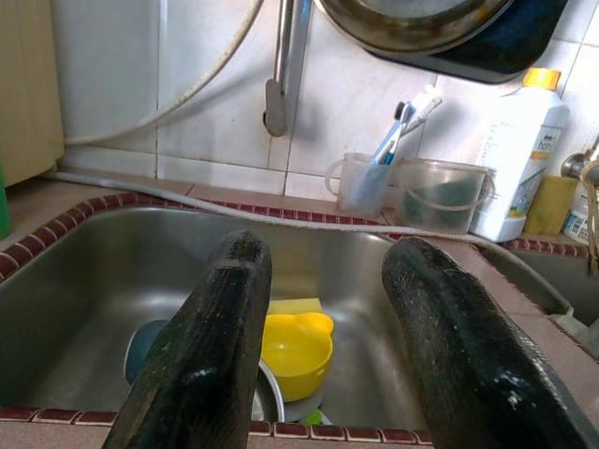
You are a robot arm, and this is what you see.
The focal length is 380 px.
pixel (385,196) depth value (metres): 0.528
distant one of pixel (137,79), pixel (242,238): pixel (137,79)
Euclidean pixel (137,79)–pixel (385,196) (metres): 0.374
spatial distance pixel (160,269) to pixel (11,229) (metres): 0.182
